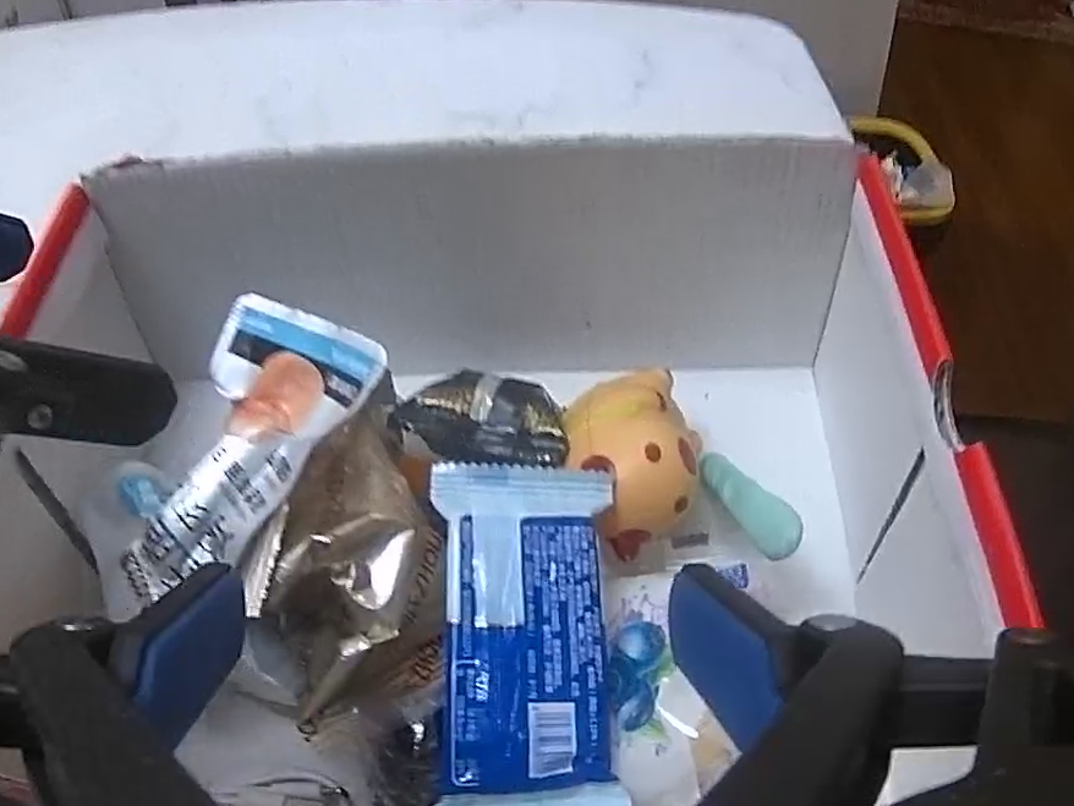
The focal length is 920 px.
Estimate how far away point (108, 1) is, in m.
1.296
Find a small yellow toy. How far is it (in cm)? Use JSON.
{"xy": [626, 428], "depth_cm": 26.7}
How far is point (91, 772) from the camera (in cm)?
6.3
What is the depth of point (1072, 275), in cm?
139.9
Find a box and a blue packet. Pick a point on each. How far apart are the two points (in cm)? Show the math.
Box: pixel (756, 268), depth ≈ 31.6 cm
Blue packet: pixel (525, 555), depth ≈ 23.4 cm
Gap in the image plane ≈ 12.3 cm
Depth gap = 31.6 - 23.4 = 8.2 cm
Distance = sqrt(gap in the image plane^2 + depth gap^2) = sqrt(12.3^2 + 8.2^2) = 14.8 cm
